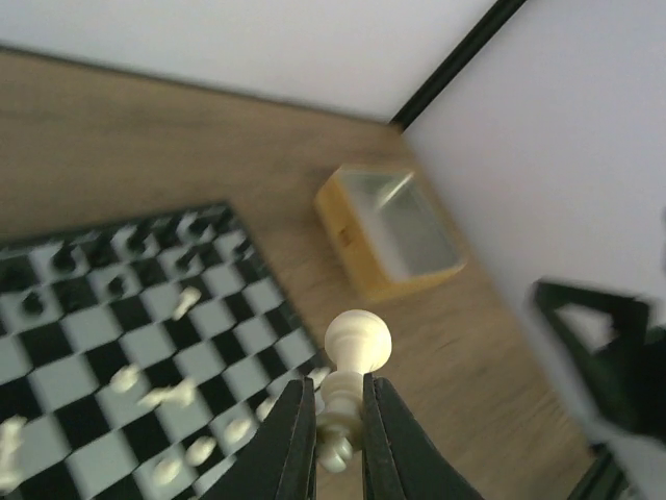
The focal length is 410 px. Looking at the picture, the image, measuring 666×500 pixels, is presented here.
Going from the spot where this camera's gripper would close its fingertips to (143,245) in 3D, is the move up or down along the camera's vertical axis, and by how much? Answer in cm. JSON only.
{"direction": "up", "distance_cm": 4.2}

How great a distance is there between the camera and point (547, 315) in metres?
0.19

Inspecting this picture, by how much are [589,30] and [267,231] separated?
0.62 m

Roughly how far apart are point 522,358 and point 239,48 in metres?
0.66

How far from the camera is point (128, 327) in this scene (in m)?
0.34

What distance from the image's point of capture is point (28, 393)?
0.28 m

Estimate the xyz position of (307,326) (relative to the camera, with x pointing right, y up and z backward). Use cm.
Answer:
(-3.4, -8.3, -46.4)

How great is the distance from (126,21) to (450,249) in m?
0.53

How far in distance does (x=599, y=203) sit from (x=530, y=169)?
5.15 inches

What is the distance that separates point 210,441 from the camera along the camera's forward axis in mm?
327

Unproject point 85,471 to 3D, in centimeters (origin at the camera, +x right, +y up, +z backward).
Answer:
(-17.1, -14.8, -27.4)

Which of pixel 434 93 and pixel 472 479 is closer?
pixel 472 479

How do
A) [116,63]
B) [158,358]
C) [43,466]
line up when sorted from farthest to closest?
[116,63] > [158,358] > [43,466]

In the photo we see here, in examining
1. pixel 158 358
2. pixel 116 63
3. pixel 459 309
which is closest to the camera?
pixel 158 358

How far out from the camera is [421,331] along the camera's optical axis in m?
0.57

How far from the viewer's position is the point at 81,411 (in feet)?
0.95

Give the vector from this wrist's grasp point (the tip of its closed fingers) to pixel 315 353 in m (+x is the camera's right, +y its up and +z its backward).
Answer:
(-0.023, -0.071, -0.336)

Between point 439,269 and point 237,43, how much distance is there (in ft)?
1.49

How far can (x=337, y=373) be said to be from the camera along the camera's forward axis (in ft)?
0.30

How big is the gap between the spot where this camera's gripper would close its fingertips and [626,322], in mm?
189

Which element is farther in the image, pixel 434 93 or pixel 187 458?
pixel 434 93

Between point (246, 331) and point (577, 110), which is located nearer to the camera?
point (246, 331)

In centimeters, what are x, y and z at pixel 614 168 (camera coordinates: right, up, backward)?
(44.3, 13.6, -64.5)

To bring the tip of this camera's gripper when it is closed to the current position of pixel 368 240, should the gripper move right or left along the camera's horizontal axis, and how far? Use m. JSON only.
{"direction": "right", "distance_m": 0.039}

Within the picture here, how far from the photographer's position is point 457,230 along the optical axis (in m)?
0.78

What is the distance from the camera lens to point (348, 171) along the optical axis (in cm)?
57.9

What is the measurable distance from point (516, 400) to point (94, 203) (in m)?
0.61
